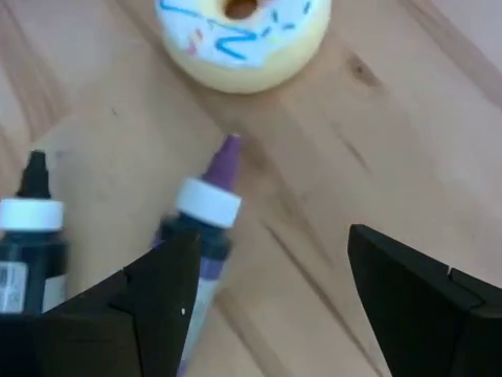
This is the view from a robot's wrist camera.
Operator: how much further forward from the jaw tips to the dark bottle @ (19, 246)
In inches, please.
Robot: 1.5 in
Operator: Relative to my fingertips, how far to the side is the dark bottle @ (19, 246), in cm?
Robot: 11.4 cm left
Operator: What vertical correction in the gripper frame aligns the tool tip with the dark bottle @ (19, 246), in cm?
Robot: 2.3 cm down
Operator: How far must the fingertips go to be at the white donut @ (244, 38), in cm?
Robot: 9.0 cm
